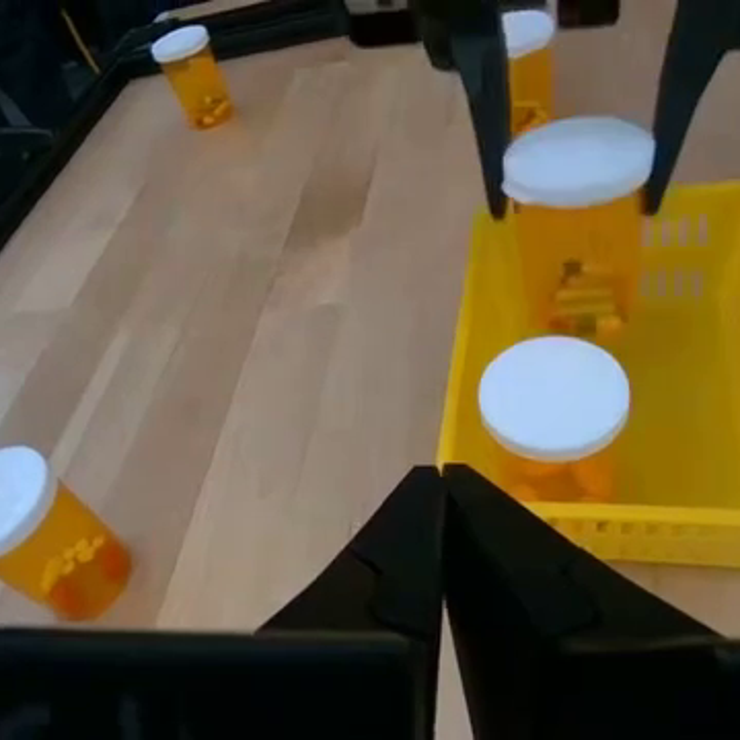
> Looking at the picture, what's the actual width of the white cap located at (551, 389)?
around 4.3 centimeters
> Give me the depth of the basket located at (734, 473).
around 23.9 centimeters
